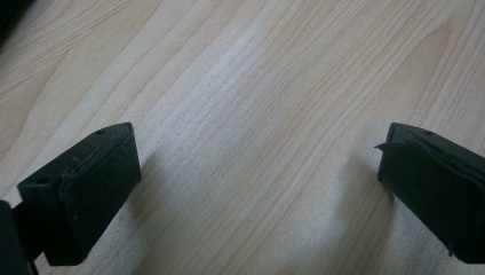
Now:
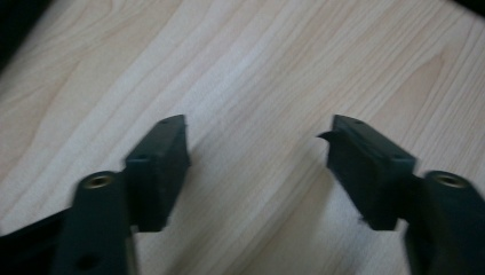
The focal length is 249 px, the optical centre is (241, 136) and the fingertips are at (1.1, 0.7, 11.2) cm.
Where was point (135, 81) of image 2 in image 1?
[127, 67]
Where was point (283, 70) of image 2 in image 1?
[281, 47]
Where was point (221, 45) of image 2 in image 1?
[215, 26]
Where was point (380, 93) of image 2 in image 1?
[386, 65]
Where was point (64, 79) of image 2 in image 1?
[53, 69]
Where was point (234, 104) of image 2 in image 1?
[228, 88]
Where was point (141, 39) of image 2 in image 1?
[132, 25]
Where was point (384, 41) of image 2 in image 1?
[387, 13]
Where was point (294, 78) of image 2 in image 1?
[293, 55]
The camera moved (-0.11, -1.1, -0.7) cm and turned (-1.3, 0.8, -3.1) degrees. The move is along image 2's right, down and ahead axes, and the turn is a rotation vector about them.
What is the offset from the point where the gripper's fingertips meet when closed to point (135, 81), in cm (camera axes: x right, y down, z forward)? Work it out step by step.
Same point in image 1: (127, 67)
Lens distortion: small
Without the rotation = (127, 67) rotated by (1.3, -0.8, 3.1) degrees = (126, 54)
Parallax in y = 54 - 81 = -27 px
Pixels from centre = 54 - 136 = -82 px
Depth = (focal length * move down - pixels from centre * move ahead) / parallax = (249 * (-1.1) - (-82) * (-0.7)) / (-27) = (-273.9 - 57.4) / (-27) = -331.3 / (-27) = 12.3 cm
Right of the camera = (x - centre x) * depth / focal length = (135 - 241) * 12.3 / 249 = -5.2 cm
Down from the camera = (y - centre y) * depth / focal length = (81 - 136) * 12.3 / 249 = -2.7 cm
Offset = (right, down, depth) - fingertips = (-5.2, -2.7, 12.3) - (1.1, 0.7, 11.2) = (-6.3, -3.4, 1.1) cm
Between the fingers? no
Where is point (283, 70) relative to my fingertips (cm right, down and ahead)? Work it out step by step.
Same point in image 1: (281, 47)
Lens distortion: small
Without the rotation = (281, 47) rotated by (1.3, -0.8, 3.1) degrees = (283, 43)
Parallax in y = 43 - 70 = -27 px
Pixels from centre = 43 - 136 = -93 px
Depth = (focal length * move down - pixels from centre * move ahead) / parallax = (249 * (-1.1) - (-93) * (-0.7)) / (-27) = (-273.9 - 65.1) / (-27) = -339 / (-27) = 12.6 cm
Right of the camera = (x - centre x) * depth / focal length = (283 - 241) * 12.6 / 249 = 2.1 cm
Down from the camera = (y - centre y) * depth / focal length = (70 - 136) * 12.6 / 249 = -3.3 cm
Offset = (right, down, depth) - fingertips = (2.1, -3.3, 12.6) - (1.1, 0.7, 11.2) = (1.0, -4.0, 1.4) cm
Between the fingers? no
